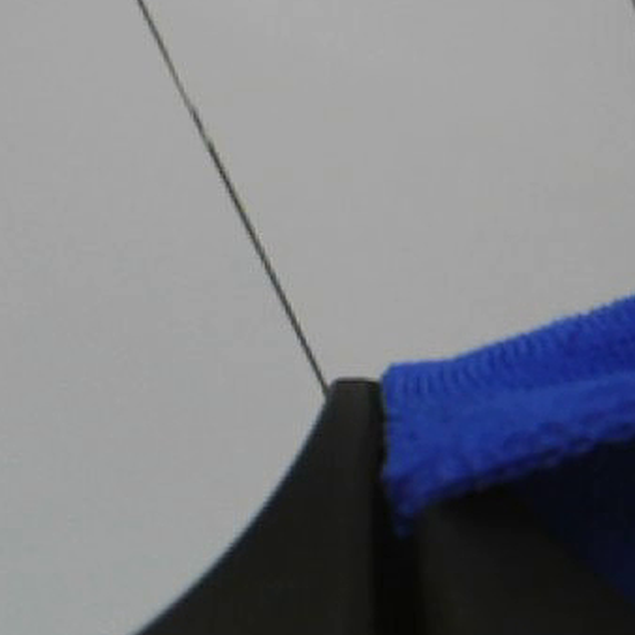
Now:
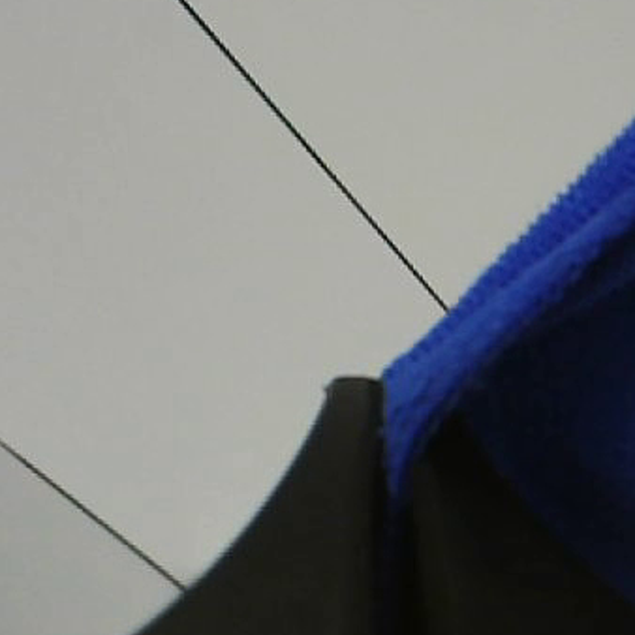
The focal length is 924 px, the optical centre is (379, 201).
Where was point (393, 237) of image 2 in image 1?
hidden
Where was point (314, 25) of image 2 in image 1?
[373, 320]
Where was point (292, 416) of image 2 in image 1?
out of view
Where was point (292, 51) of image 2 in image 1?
[344, 339]
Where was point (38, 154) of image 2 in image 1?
[76, 374]
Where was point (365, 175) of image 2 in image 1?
hidden
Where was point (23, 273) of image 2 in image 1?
[18, 487]
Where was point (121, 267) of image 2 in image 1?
[113, 508]
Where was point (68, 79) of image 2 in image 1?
[129, 311]
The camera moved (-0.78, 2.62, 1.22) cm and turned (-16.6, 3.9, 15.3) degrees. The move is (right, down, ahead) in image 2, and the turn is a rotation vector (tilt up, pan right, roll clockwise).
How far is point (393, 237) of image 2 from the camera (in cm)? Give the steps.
In image 1: hidden, so can't triangulate
Depth by eye ≈ 85.7 cm
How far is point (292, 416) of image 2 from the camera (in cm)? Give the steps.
In image 1: out of view, so can't triangulate
Depth by eye ≈ 88.1 cm
